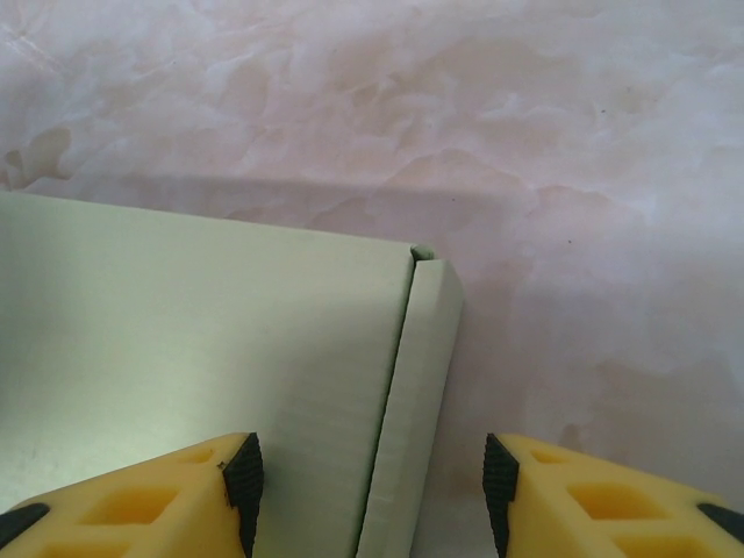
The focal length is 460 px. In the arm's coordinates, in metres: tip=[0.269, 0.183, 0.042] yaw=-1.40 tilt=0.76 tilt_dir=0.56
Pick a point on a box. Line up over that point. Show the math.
Box: at (161, 331)
Spot straight below the gripper: (375, 456)
Gap right in the picture ≈ -0.051 m
Gap up in the picture ≈ 0.027 m
Picture right, in the arm's axes = (cos(yaw), sin(yaw)) = (cos(-1.40), sin(-1.40)) = (0.170, -0.985)
Picture up, in the arm's axes = (-sin(yaw), cos(yaw)) = (0.985, 0.170)
Move = gap right × picture right + gap up × picture up = -0.051 × (0.170, -0.985) + 0.027 × (0.985, 0.170) = (0.018, 0.055) m
New position = tip + move = (0.269, 0.183) + (0.018, 0.055) = (0.287, 0.238) m
Length of the move = √(0.018² + 0.055²) = 0.058 m
Lined up before moving (within 0.02 m)? 0.058 ≥ 0.02, so no
